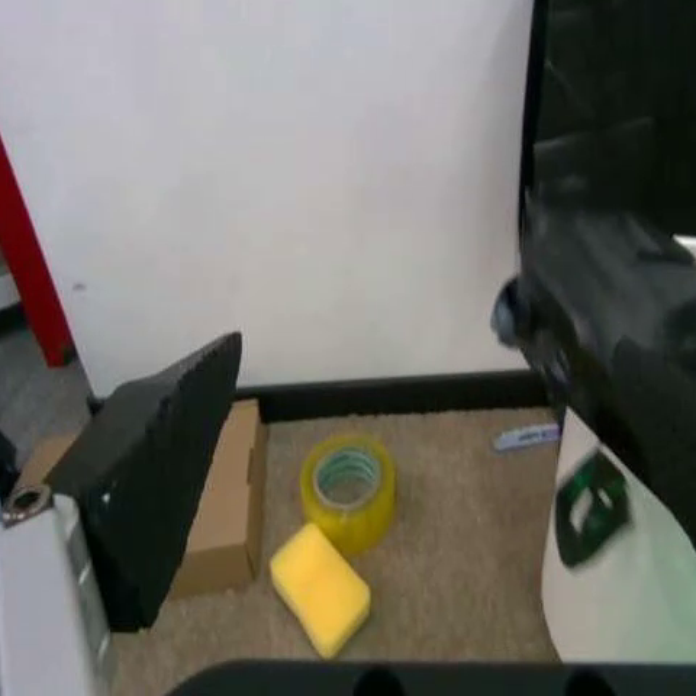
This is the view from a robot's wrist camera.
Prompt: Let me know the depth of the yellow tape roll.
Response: It's about 25.1 inches away.

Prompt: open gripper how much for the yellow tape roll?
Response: 4.6 inches, roughly.

